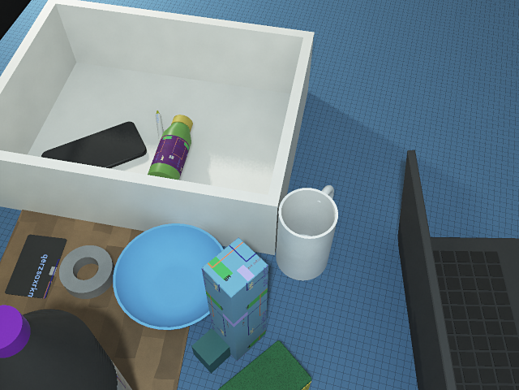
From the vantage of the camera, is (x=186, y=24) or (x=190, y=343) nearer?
(x=190, y=343)

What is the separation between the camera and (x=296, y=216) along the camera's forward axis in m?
0.713

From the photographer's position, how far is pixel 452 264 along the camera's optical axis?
2.365ft

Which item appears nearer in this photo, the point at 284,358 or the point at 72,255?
the point at 284,358

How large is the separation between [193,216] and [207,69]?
29.4 cm

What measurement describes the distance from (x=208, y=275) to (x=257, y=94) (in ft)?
1.456

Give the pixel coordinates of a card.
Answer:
[36,266]

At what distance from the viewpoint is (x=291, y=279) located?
28.45 inches

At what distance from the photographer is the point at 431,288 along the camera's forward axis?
1.659 ft

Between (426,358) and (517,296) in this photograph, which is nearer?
(426,358)

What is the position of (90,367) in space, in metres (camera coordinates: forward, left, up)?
(0.421, 0.127, -0.129)

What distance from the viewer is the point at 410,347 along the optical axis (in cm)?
67.4

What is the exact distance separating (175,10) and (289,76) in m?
0.285

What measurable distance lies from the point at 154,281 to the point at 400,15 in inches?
25.57

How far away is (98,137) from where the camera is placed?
2.738ft

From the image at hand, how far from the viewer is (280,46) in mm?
820

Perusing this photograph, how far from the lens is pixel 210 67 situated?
0.883 metres

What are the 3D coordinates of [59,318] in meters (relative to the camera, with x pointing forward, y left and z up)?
(0.425, 0.151, -0.093)
